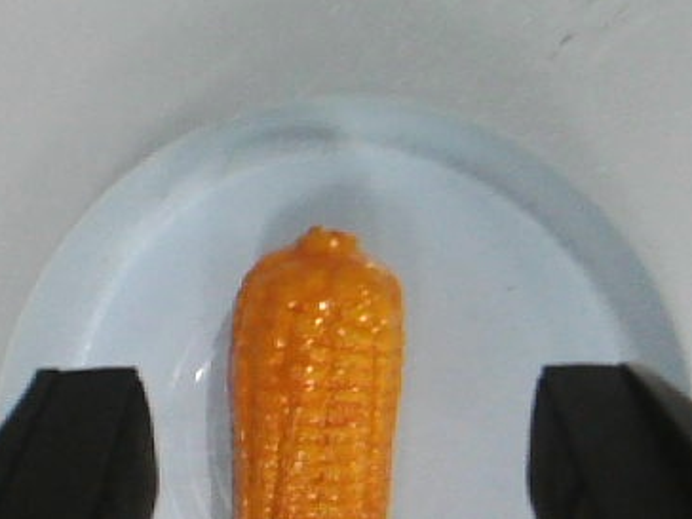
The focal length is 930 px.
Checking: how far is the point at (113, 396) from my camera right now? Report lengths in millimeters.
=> 105 millimeters.
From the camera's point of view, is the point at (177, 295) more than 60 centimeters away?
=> Nope.
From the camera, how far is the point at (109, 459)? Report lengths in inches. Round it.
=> 4 inches.
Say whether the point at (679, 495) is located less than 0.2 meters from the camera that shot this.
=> Yep.
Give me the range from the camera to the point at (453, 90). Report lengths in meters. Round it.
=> 0.25 meters.
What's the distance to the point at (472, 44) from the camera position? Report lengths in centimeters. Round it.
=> 25 centimeters.
